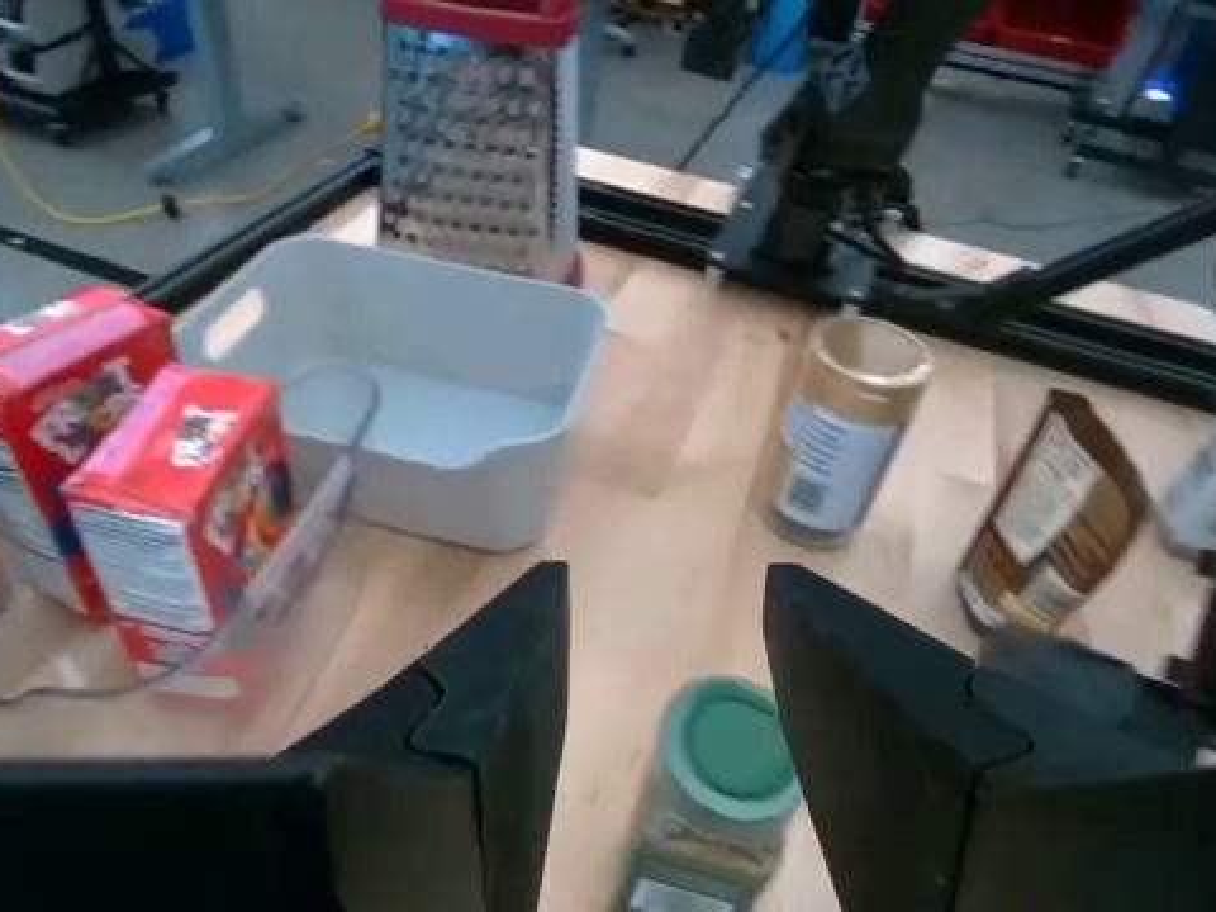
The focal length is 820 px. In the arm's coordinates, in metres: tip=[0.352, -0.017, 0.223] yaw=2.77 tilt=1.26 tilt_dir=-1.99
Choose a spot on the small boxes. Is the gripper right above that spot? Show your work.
Small boxes: pixel (82, 495)
Where the gripper would land: below the picture
Offset right in the picture ≈ -0.155 m
Offset up in the picture ≈ 0.117 m
Picture right, in the arm's axes = (cos(yaw), sin(yaw)) = (cos(2.77), sin(2.77)) = (-0.932, 0.363)
Picture up, in the arm's axes = (-sin(yaw), cos(yaw)) = (-0.363, -0.932)
Move = offset right × picture right + offset up × picture up = -0.155 × (-0.932, 0.363) + 0.117 × (-0.363, -0.932) = (0.102, -0.165) m
Target = tip + move = (0.352, -0.017) + (0.102, -0.165) = (0.454, -0.182) m
Distance to move = √(0.102² + (-0.165)²) = 0.194 m
Lined up (within 0.02 m)? 0.194 ≥ 0.02, so no
